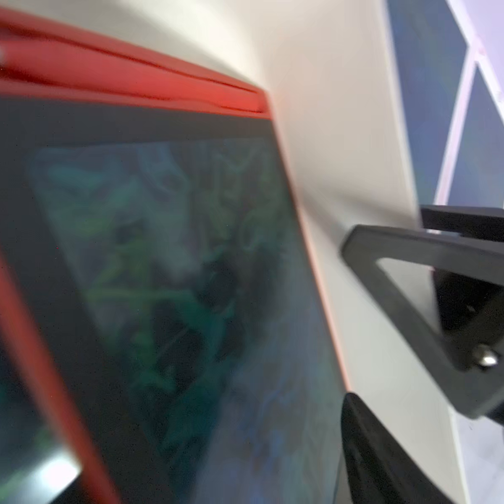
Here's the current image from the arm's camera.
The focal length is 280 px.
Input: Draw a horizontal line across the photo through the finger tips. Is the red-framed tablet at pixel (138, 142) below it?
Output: No.
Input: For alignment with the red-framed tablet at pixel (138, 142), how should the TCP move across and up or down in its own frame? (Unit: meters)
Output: Go 0.031 m left and 0.078 m up.
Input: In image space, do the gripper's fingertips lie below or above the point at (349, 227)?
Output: The gripper's fingertips appear below the point at (349, 227) in the image.
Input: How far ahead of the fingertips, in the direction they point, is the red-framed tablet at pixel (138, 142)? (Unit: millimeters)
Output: That'd be 15 mm.
